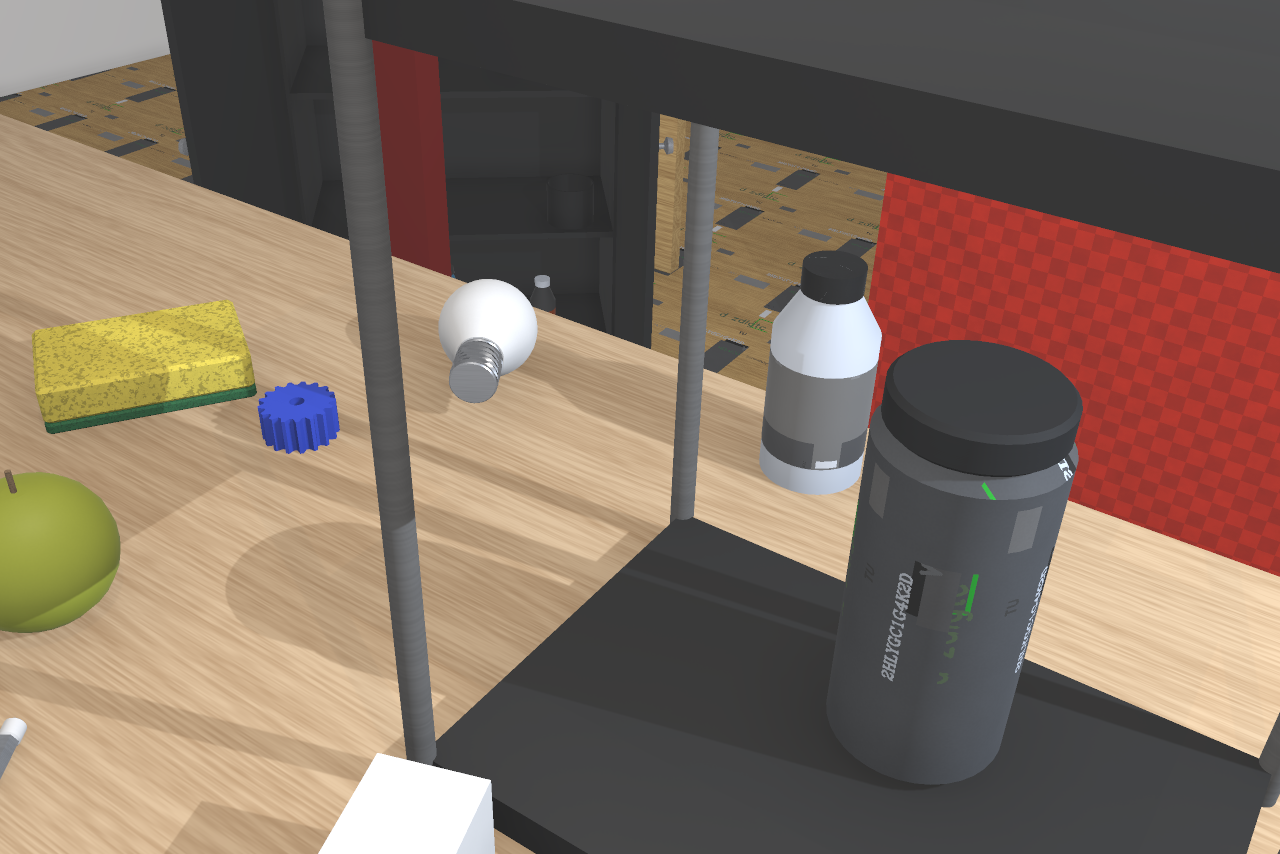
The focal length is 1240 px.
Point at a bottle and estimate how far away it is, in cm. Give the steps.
Position in the image: (821, 378)
Endpoints: (803, 493), (839, 251)
Span in pixels = √((839 − 803)² + (493 − 251)²) = 245 px
True span ≈ 12.0 cm
Depth = focal length × true span ÷ span in pixels = 1240 × 12.0 ÷ 245 = 60.7 cm
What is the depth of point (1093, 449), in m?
2.057
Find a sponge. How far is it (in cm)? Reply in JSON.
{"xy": [140, 365], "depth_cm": 64.8}
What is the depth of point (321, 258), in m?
0.816
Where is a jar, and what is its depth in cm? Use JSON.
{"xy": [950, 555], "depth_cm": 38.1}
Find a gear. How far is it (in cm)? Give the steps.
Position in the image: (298, 417)
Endpoints: (260, 424), (337, 411)
Span in pixels = √((337 − 260)² + (424 − 411)²) = 78 px
True span ≈ 3.9 cm
Depth = focal length × true span ÷ span in pixels = 1240 × 3.9 ÷ 78 = 62.0 cm
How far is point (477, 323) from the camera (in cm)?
66.0
